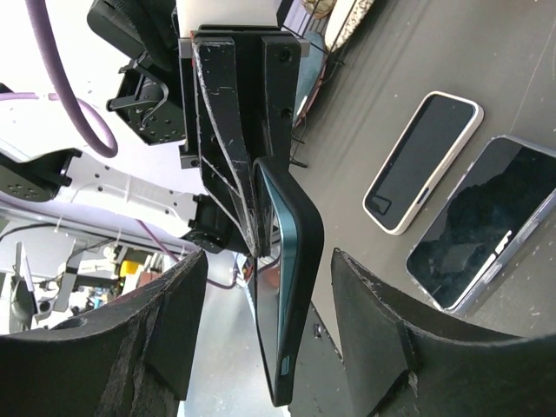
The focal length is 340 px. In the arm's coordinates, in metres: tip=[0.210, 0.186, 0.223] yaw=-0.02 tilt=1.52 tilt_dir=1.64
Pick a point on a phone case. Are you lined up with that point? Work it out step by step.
Phone case: at (306, 215)
Where the gripper would land, going straight down: (280, 260)
Error right in the image ≈ 0.023 m
Error up in the image ≈ 0.011 m
Image right, in the arm's axes = (cos(yaw), sin(yaw)) = (cos(-0.02), sin(-0.02)) = (1.000, -0.020)
Image up, in the arm's axes = (-sin(yaw), cos(yaw)) = (0.020, 1.000)
Move = error right * image right + error up * image up = 0.023 * (1.000, -0.020) + 0.011 * (0.020, 1.000) = (0.023, 0.011) m
Goal = tip + move = (0.210, 0.186) + (0.023, 0.011) = (0.233, 0.197) m
Distance to move = sqrt(0.023^2 + 0.011^2) = 0.025 m
Lined up (within 0.02 m)? 0.025 >= 0.02, so no
